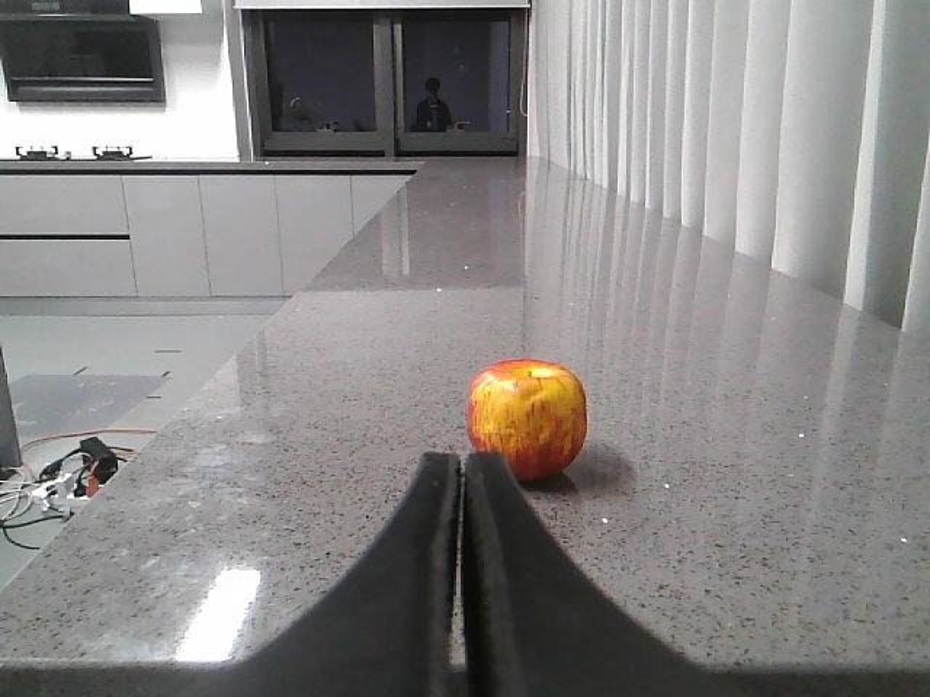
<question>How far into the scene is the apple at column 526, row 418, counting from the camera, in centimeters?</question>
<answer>39.7 cm.</answer>
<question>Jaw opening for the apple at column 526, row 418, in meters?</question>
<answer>0.070 m.</answer>
